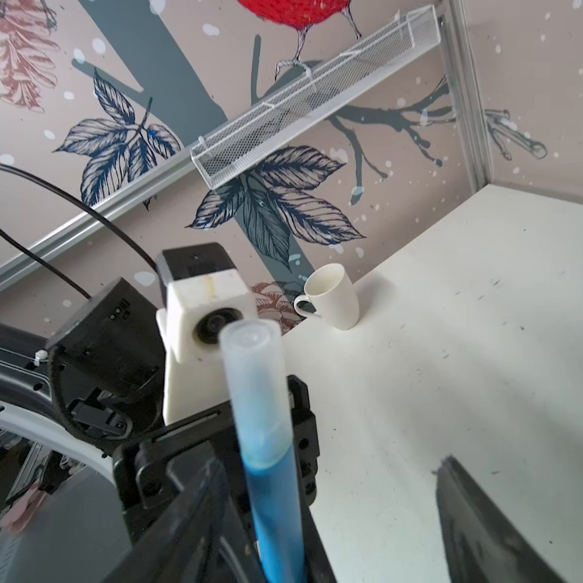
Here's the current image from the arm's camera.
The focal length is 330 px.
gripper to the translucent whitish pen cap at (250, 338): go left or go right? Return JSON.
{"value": "left"}
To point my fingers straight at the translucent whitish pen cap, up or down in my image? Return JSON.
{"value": "up"}
